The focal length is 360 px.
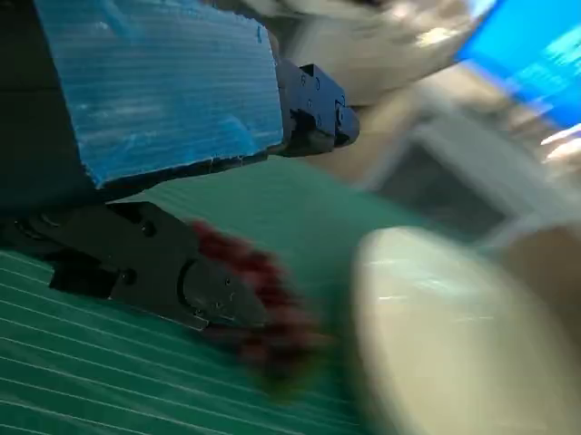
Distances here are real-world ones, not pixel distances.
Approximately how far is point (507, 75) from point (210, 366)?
1.338 meters

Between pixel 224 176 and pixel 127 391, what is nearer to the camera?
pixel 127 391

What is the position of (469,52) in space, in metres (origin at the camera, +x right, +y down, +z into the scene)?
(0.608, -0.566, 1.188)

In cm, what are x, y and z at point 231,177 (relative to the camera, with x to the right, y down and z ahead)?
(-6.5, -4.7, 39.5)

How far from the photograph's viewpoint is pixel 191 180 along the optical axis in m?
0.355

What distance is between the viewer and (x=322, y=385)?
27.4 centimetres

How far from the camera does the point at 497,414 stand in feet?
1.101

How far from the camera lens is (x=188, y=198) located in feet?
1.099

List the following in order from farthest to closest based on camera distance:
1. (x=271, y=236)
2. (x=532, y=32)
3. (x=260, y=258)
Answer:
1. (x=532, y=32)
2. (x=271, y=236)
3. (x=260, y=258)

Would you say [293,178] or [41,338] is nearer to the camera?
[41,338]

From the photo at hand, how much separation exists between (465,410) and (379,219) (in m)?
0.269

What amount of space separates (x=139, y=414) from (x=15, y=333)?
0.080 m

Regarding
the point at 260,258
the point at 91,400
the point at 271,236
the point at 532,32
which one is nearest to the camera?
the point at 91,400

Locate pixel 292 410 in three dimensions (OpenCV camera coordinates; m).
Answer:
(0.002, 0.134, 0.247)

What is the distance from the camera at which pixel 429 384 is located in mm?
330

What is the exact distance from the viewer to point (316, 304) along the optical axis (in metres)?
0.332

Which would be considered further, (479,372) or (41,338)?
(479,372)

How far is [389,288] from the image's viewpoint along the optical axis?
392mm

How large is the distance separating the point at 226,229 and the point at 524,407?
12.85 inches

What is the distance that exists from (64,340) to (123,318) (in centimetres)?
3.4

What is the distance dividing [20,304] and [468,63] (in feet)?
4.553

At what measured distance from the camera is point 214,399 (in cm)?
22.4

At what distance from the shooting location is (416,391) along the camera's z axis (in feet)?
1.039
